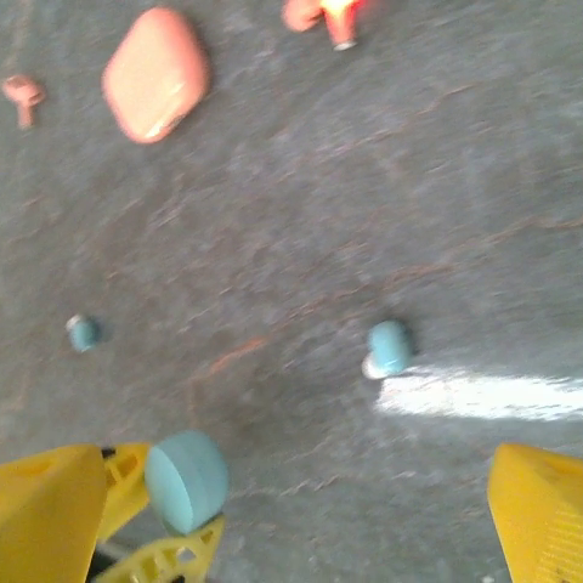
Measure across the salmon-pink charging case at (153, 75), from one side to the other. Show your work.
True size ~ 4.7 cm
Opposite edges: (122, 43), (189, 111)
Size in pixels = sqrt((189 - 122)**2 + (111 - 43)**2) = 95 px
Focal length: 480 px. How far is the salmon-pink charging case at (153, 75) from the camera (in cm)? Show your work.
Distance = focal length * true size / size in pixels = 480 * 4.7 / 95 = 23.7 cm
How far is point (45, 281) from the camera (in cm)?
38.0
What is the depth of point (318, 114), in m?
0.194
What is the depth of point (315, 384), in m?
0.238
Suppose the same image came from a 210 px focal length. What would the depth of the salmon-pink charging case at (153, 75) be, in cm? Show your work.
Distance = focal length * true size / size in pixels = 210 * 4.7 / 95 = 10.4 cm
